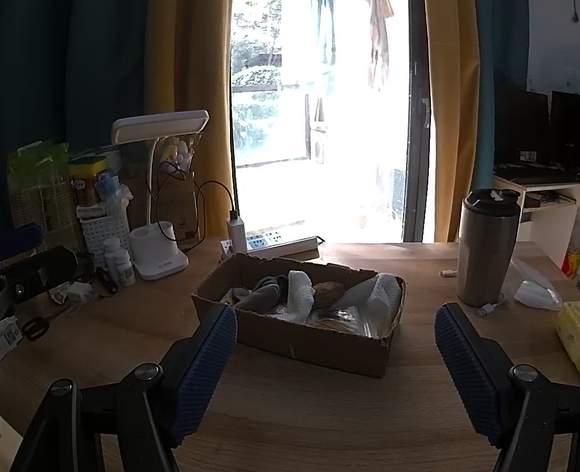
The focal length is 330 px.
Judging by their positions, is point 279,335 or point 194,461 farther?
point 279,335

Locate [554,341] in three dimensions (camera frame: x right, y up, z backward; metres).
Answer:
(0.350, -0.151, -0.317)

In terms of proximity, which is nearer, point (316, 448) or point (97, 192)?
point (316, 448)

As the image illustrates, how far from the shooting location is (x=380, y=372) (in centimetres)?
33.3

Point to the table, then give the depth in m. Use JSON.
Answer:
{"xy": [340, 444], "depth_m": 0.266}

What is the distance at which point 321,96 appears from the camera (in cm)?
142.1

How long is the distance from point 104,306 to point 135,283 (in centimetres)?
8.3

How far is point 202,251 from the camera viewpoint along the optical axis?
68.5 centimetres

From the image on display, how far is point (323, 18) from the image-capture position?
1.429m

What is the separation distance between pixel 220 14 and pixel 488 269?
754 mm

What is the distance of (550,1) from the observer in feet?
3.757

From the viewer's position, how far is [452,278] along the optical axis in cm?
50.8

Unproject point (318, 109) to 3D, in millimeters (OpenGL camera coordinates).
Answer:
(119, 578, -1412)

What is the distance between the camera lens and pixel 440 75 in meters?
0.888

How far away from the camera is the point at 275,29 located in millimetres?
1451

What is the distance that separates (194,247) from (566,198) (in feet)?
5.385

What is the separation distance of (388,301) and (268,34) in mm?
1569

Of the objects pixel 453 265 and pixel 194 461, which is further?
pixel 453 265
